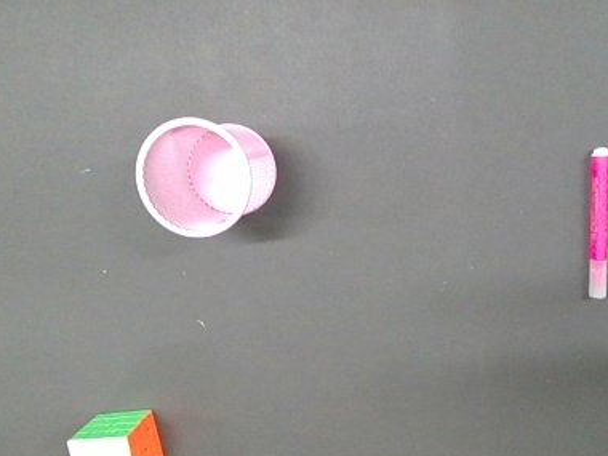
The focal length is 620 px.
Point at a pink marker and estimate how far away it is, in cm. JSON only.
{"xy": [600, 162], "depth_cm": 53.3}
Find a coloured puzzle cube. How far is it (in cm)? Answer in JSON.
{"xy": [117, 455], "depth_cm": 59.0}
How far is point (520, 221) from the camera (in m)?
0.559
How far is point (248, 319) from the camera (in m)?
0.605
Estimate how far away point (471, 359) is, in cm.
59.9
